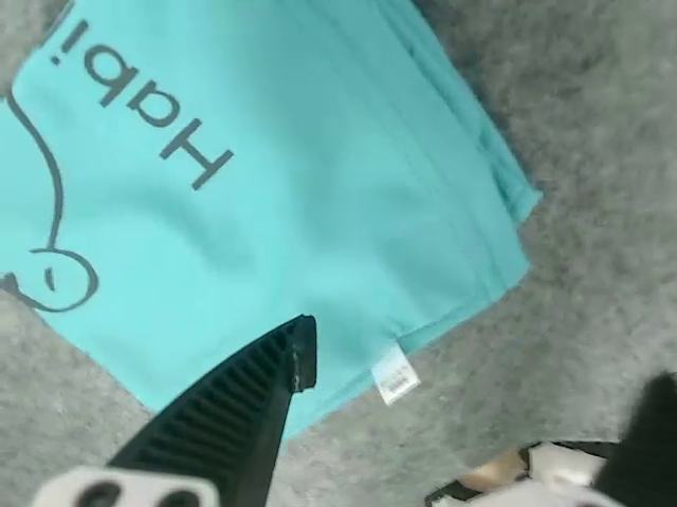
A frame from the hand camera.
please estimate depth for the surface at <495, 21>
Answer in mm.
147
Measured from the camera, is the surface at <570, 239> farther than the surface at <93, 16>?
Yep
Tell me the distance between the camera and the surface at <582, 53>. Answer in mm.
150
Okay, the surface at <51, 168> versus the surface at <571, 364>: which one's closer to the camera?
surface at <51, 168>
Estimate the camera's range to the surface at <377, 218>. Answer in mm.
168
